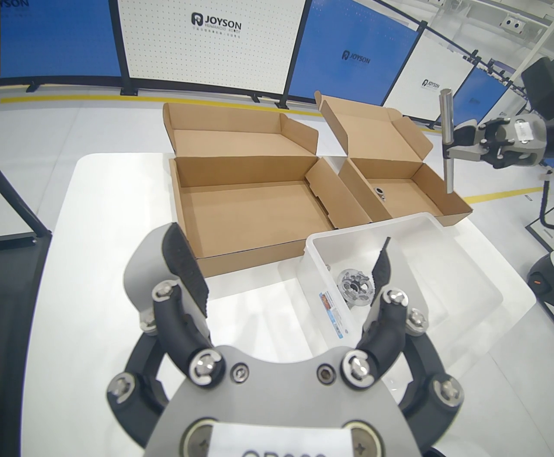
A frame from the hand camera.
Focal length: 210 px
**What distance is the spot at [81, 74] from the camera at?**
151.7 cm

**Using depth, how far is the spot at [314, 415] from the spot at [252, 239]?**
34.6 cm

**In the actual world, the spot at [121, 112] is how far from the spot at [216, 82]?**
85.0 cm

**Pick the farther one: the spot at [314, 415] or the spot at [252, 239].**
The spot at [252, 239]

